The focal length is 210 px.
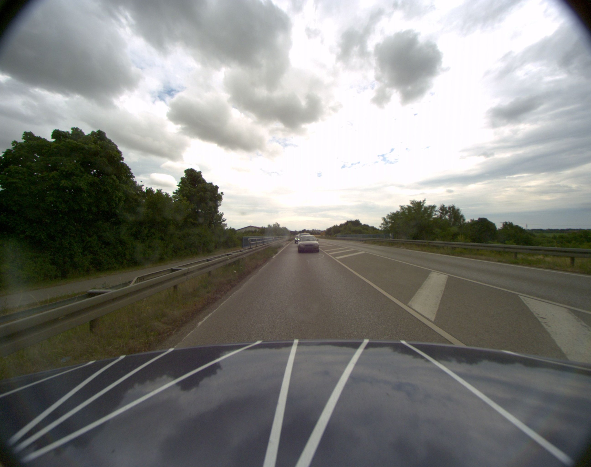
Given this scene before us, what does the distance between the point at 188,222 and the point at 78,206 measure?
7.03 m

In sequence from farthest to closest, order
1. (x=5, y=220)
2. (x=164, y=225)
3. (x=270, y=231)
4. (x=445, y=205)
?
(x=270, y=231), (x=445, y=205), (x=164, y=225), (x=5, y=220)

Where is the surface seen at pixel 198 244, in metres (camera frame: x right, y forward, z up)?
(-7.66, 16.27, -0.65)

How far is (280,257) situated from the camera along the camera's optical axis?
1484 centimetres

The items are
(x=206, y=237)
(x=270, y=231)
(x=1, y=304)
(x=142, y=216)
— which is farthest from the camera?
(x=270, y=231)

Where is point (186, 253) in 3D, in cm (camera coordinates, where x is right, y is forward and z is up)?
(-790, 1493, -130)

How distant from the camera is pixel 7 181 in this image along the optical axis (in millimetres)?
8297

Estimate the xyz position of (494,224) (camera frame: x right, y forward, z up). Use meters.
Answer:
(61.33, 64.22, 3.46)

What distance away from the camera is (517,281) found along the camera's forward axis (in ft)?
21.2

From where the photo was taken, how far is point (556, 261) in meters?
7.98

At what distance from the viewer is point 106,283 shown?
27.8 ft

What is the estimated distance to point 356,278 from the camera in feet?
24.8

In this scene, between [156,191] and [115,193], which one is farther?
[156,191]

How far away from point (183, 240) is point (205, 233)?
8.02ft

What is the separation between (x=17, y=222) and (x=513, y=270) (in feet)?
66.1

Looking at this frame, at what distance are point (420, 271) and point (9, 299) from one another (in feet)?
48.0

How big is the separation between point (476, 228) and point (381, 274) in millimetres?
79395

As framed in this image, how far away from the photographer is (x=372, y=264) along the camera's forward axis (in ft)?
34.0

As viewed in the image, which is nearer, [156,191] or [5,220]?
[5,220]

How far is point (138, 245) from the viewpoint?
478 inches

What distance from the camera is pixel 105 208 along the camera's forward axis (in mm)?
10787

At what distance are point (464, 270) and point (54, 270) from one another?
57.1 feet

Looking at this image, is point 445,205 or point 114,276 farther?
point 445,205
